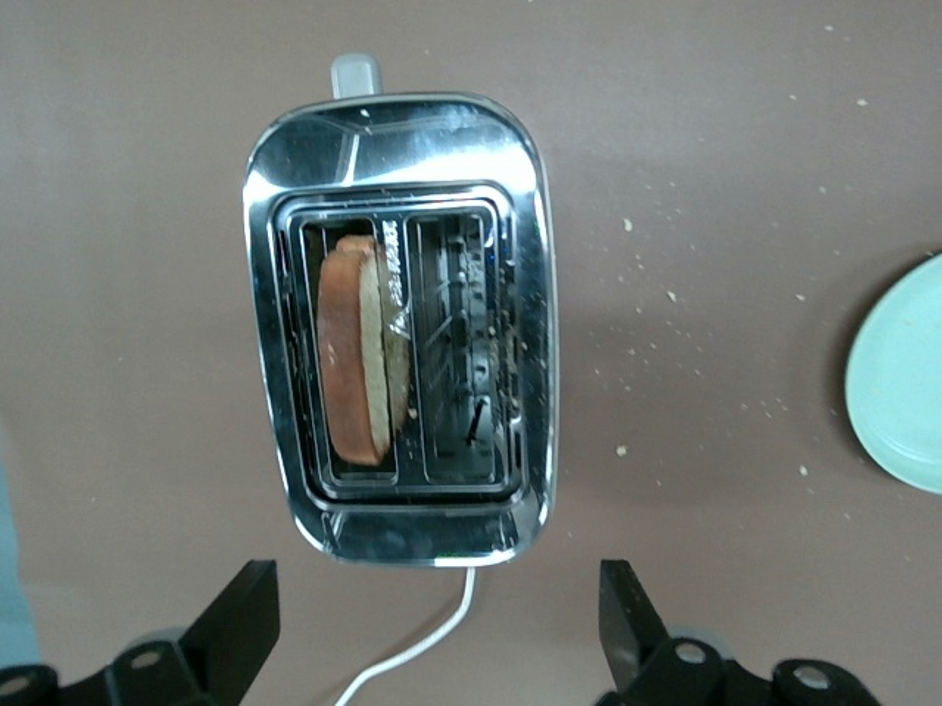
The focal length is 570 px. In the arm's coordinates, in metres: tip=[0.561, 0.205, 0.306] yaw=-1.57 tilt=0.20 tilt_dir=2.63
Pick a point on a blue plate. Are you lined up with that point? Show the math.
Blue plate: pixel (894, 366)
Spot straight below the gripper: (482, 408)
Gap right in the picture ≈ 0.305 m
Gap up in the picture ≈ -0.023 m, after correcting for the viewing angle (in raw pixels, the point is above the landing spot)
Picture right, in the arm's axes = (cos(yaw), sin(yaw)) = (cos(-1.57), sin(-1.57)) = (0.001, -1.000)
Picture up, in the arm's axes = (-sin(yaw), cos(yaw)) = (1.000, 0.001)
Move = gap right · picture right + gap up · picture up = 0.305 · (0.001, -1.000) + (-0.023) · (1.000, 0.001) = (-0.023, -0.305) m
Goal = tip + move = (0.561, 0.205) + (-0.023, -0.305) = (0.538, -0.100) m
Length of the move = √((-0.023)² + (-0.305)²) = 0.306 m
Lined up (within 0.02 m)? 0.306 ≥ 0.02, so no
